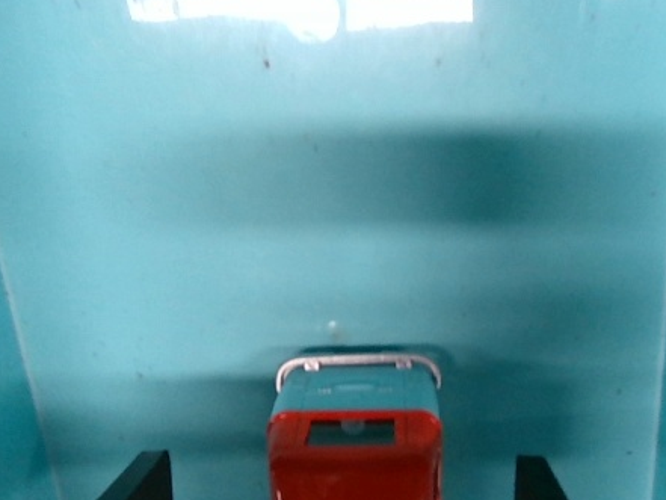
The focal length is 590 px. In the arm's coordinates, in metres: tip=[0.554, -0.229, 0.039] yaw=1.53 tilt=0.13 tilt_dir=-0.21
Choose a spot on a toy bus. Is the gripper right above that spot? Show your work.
Toy bus: at (355, 422)
Going straight down, the gripper lands at: (348, 470)
Offset right in the picture ≈ 0.002 m
Offset up in the picture ≈ 0.015 m
Picture right, in the arm's axes = (cos(yaw), sin(yaw)) = (cos(1.53), sin(1.53)) = (0.041, 0.999)
Picture up, in the arm's axes = (-sin(yaw), cos(yaw)) = (-0.999, 0.041)
Move = offset right × picture right + offset up × picture up = 0.002 × (0.041, 0.999) + 0.015 × (-0.999, 0.041) = (-0.015, 0.003) m
Goal = tip + move = (0.554, -0.229) + (-0.015, 0.003) = (0.539, -0.226) m
Length of the move = √((-0.015)² + 0.003²) = 0.015 m
Lined up (within 0.02 m)? 0.015 < 0.02, so yes
